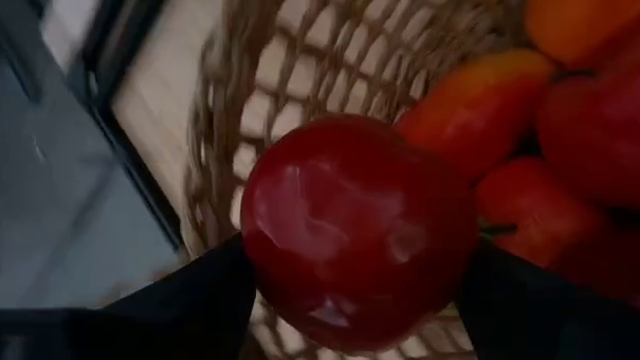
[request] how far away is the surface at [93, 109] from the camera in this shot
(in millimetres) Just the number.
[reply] 476
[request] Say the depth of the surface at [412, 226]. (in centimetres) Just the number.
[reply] 8
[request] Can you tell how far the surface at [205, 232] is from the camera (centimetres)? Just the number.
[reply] 13
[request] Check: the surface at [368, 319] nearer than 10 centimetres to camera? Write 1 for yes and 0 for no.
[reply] 1
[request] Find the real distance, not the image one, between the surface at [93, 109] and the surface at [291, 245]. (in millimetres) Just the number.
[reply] 512
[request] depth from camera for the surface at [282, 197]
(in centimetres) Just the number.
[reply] 8
